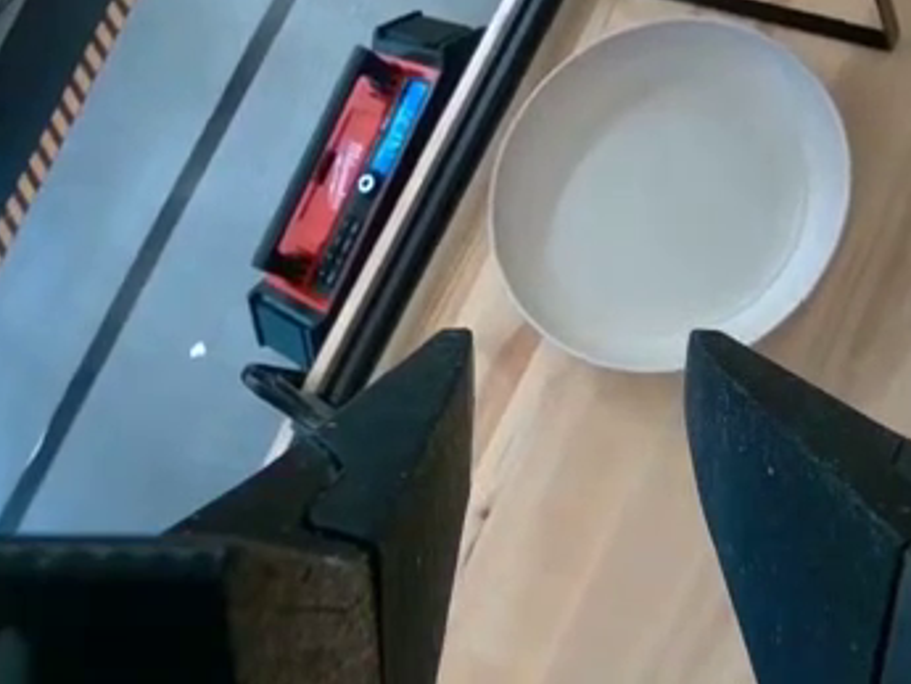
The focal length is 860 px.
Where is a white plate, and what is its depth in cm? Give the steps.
Pixel: (674, 170)
Endpoints: (498, 254), (844, 131)
Size in the image = sqrt((844 - 498)^2 + (254 - 131)^2) = 367 px
True size: about 19.8 cm
Distance = focal length * true size / size in the image = 860 * 19.8 / 367 = 46.4 cm
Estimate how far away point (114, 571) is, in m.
0.04
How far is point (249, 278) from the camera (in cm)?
184.0
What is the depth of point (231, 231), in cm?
190.7
